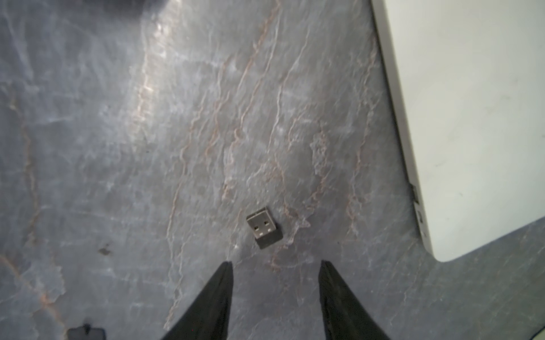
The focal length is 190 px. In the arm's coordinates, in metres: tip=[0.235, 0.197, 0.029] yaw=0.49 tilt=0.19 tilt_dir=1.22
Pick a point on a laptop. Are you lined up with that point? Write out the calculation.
Laptop: at (472, 117)
Where the gripper would land: (270, 247)
Error right in the image ~ 0.090 m
Error up in the image ~ 0.070 m
Image right, in the arm's axes = (cos(yaw), sin(yaw)) = (cos(0.49), sin(0.49)) = (0.882, 0.471)
Image up, in the arm's axes = (-sin(yaw), cos(yaw)) = (-0.471, 0.882)
Move = error right * image right + error up * image up = 0.090 * (0.882, 0.471) + 0.070 * (-0.471, 0.882) = (0.046, 0.104) m
New position = tip + move = (0.235, 0.197) + (0.046, 0.104) = (0.281, 0.301) m
Length of the move = sqrt(0.046**2 + 0.104**2) = 0.114 m
Lined up (within 0.02 m)? 0.114 >= 0.02, so no
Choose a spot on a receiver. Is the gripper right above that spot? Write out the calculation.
Receiver: at (265, 227)
Where the gripper would land: (270, 247)
Error right in the image ~ -0.003 m
Error up in the image ~ 0.013 m
Image right, in the arm's axes = (cos(yaw), sin(yaw)) = (cos(0.49), sin(0.49)) = (0.882, 0.471)
Image up, in the arm's axes = (-sin(yaw), cos(yaw)) = (-0.471, 0.882)
Move = error right * image right + error up * image up = -0.003 * (0.882, 0.471) + 0.013 * (-0.471, 0.882) = (-0.009, 0.010) m
New position = tip + move = (0.235, 0.197) + (-0.009, 0.010) = (0.226, 0.207) m
Length of the move = sqrt((-0.009)**2 + 0.010**2) = 0.013 m
Lined up (within 0.02 m)? 0.013 < 0.02, so yes
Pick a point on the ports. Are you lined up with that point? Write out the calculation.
Ports: at (415, 193)
Where the gripper would land: (270, 247)
Error right in the image ~ 0.080 m
Error up in the image ~ 0.031 m
Image right, in the arm's axes = (cos(yaw), sin(yaw)) = (cos(0.49), sin(0.49)) = (0.882, 0.471)
Image up, in the arm's axes = (-sin(yaw), cos(yaw)) = (-0.471, 0.882)
Move = error right * image right + error up * image up = 0.080 * (0.882, 0.471) + 0.031 * (-0.471, 0.882) = (0.056, 0.065) m
New position = tip + move = (0.235, 0.197) + (0.056, 0.065) = (0.291, 0.262) m
Length of the move = sqrt(0.056**2 + 0.065**2) = 0.086 m
Lined up (within 0.02 m)? 0.086 >= 0.02, so no
